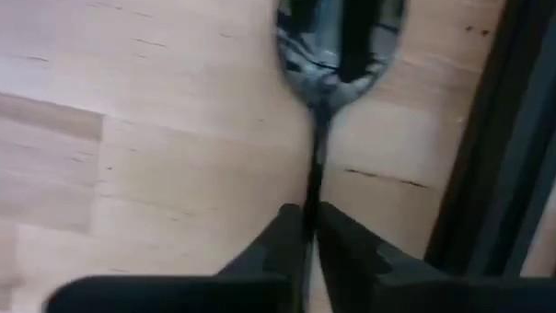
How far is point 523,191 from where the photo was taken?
0.093 meters

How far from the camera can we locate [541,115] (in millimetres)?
88

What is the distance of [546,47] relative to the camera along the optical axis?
0.085m

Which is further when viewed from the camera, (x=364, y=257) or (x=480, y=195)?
(x=480, y=195)

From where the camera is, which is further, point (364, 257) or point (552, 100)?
point (552, 100)

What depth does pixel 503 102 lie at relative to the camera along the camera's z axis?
92mm

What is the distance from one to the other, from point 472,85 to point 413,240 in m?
0.058

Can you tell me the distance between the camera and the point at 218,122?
9.6 centimetres

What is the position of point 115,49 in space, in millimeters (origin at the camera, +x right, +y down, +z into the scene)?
(-49, -33, 90)

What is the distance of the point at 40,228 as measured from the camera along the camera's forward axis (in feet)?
0.324

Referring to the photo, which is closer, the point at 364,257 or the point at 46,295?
the point at 364,257

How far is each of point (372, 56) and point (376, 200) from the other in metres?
0.048

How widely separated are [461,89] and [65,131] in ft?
0.427

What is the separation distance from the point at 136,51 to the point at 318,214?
7.5 cm

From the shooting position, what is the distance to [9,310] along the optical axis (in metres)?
0.103

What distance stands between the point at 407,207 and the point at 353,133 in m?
0.034

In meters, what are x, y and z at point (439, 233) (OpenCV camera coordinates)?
(0.058, 0.028, 0.106)

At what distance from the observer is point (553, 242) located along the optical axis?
4.42 inches

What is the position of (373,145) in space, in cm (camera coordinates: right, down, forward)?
(3.2, -0.4, 10.1)

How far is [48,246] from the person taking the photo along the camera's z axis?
0.100 meters

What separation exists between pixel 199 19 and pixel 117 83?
0.105 ft
